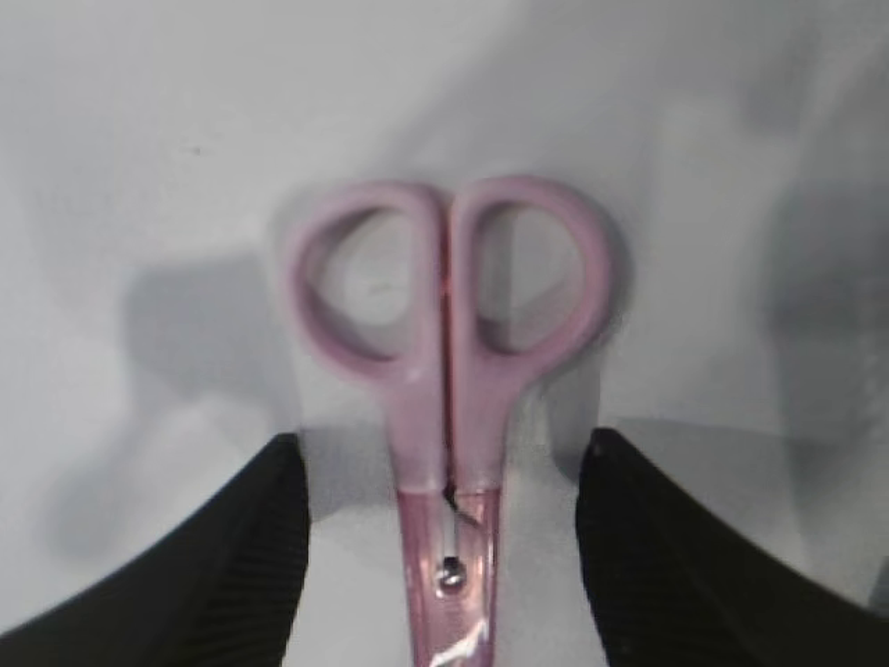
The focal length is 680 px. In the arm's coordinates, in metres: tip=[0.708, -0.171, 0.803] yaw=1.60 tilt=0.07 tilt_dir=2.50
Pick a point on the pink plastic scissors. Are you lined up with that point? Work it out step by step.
Pink plastic scissors: at (449, 348)
Spot straight below the gripper: (440, 450)
Error right in the picture ≈ 0.002 m
Error up in the picture ≈ 0.020 m
Picture right, in the arm's axes = (cos(yaw), sin(yaw)) = (cos(1.60), sin(1.60)) = (-0.029, 1.000)
Picture up, in the arm's axes = (-sin(yaw), cos(yaw)) = (-1.000, -0.029)
Move = error right × picture right + error up × picture up = 0.002 × (-0.029, 1.000) + 0.020 × (-1.000, -0.029) = (-0.020, 0.001) m
New position = tip + move = (0.708, -0.171) + (-0.020, 0.001) = (0.688, -0.170) m
Distance to move = √((-0.020)² + 0.001²) = 0.02002 m
Lined up (within 0.02 m)? 0.02002 ≥ 0.02, so no
